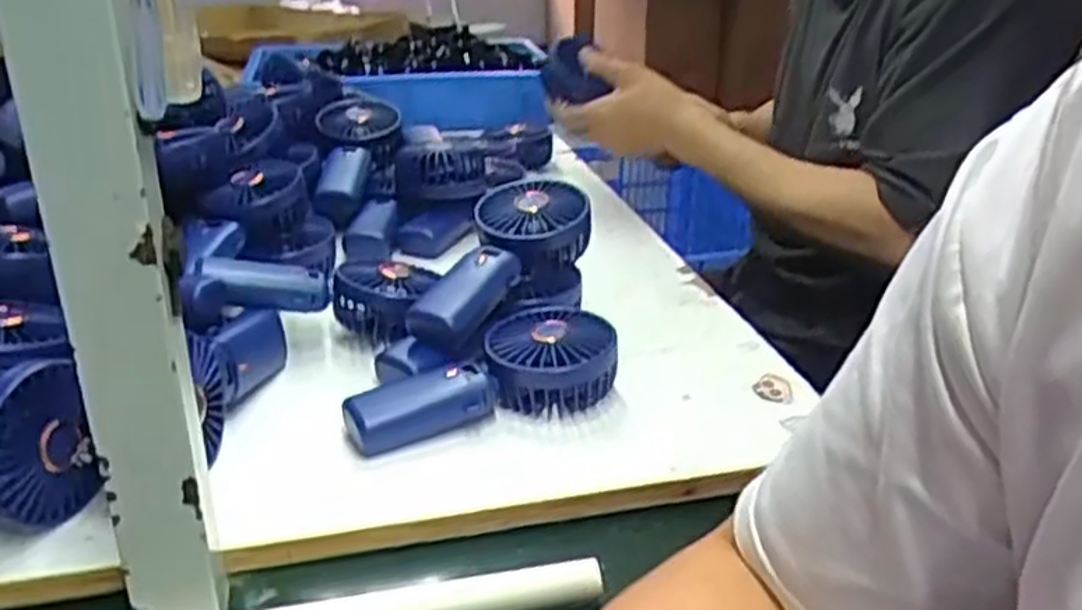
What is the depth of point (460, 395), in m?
0.60
